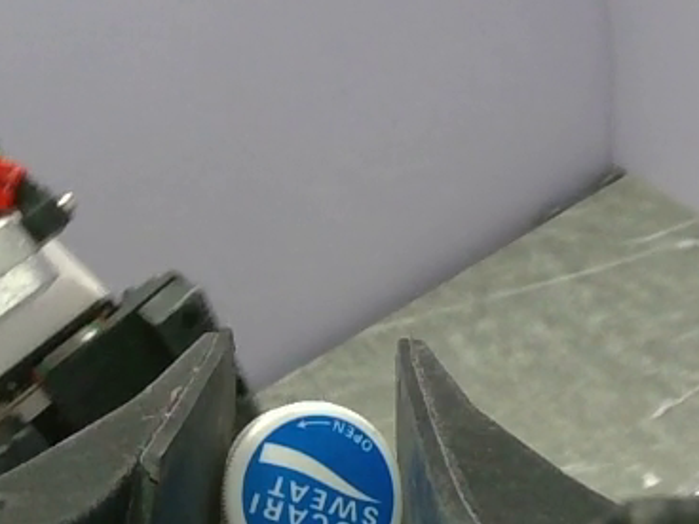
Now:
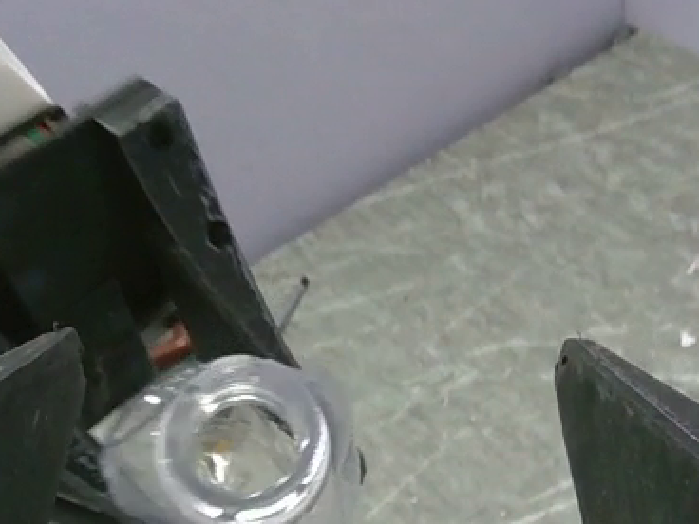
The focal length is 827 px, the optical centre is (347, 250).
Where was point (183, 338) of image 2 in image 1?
out of view
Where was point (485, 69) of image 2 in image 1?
[483, 210]
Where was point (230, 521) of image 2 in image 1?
moved
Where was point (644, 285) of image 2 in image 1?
[616, 426]
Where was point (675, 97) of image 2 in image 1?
[653, 243]
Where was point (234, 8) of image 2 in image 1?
[258, 169]
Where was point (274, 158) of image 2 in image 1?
[290, 292]
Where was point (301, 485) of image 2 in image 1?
moved
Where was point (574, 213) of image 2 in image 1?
[557, 352]
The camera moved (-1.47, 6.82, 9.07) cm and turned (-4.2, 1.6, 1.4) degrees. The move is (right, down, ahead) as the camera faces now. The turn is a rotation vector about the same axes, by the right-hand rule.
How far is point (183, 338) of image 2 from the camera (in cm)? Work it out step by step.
Match in image 1: out of view, so can't triangulate
Estimated depth ≈ 27.1 cm
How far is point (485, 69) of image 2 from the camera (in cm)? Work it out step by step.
Match in image 1: (483, 210)
Lens distortion: small
Corrected for the turn = (483, 210) rotated by (4.2, -1.6, -1.4) degrees = (458, 146)
Shift in y = 146 − 69 = 77 px
Pixels from centre = 146 − 250 = -104 px
Depth = (focal length × move down − pixels from centre × move ahead) / shift = (827 × 6.82 − (-104) × 9.07) / 77 = (5640.14 − (-943.28)) / 77 = 6583.42 / 77 = 85.5 cm
